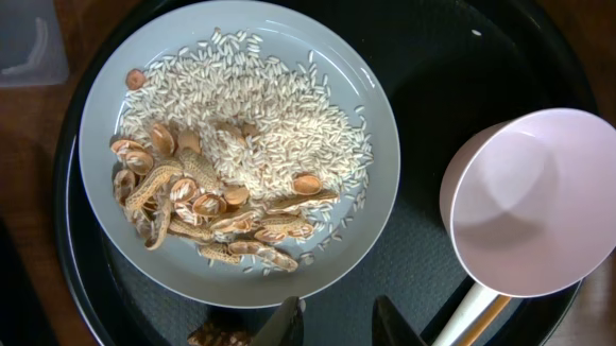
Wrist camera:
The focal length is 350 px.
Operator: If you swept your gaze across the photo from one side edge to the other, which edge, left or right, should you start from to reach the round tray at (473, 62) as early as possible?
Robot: Right.
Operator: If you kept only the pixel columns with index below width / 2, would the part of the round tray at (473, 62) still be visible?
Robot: No.
